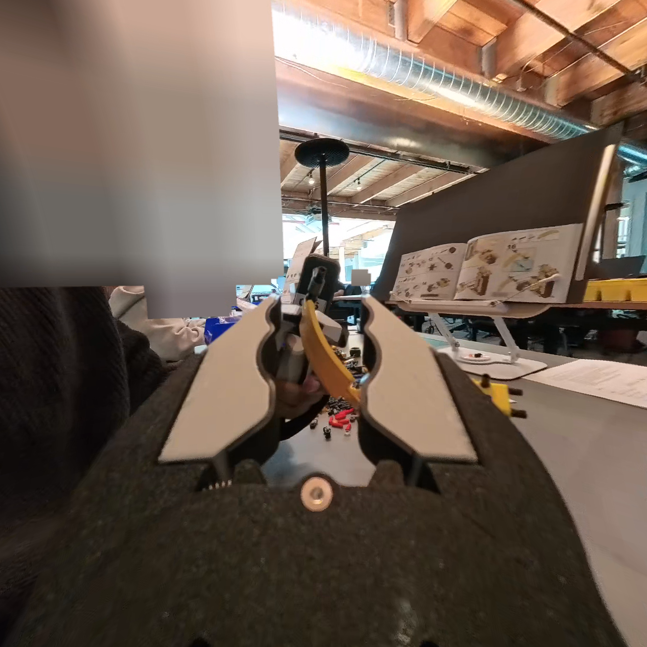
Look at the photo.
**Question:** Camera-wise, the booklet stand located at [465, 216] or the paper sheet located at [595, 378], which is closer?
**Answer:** the paper sheet

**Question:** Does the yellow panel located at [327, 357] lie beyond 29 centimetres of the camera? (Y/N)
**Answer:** N

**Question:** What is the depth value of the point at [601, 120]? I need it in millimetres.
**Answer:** 3988 millimetres

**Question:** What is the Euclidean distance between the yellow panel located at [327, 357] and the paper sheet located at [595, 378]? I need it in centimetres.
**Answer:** 58.1 centimetres

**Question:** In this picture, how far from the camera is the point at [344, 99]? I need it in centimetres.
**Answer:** 266.5 centimetres

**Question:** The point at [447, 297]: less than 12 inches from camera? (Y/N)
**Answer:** N

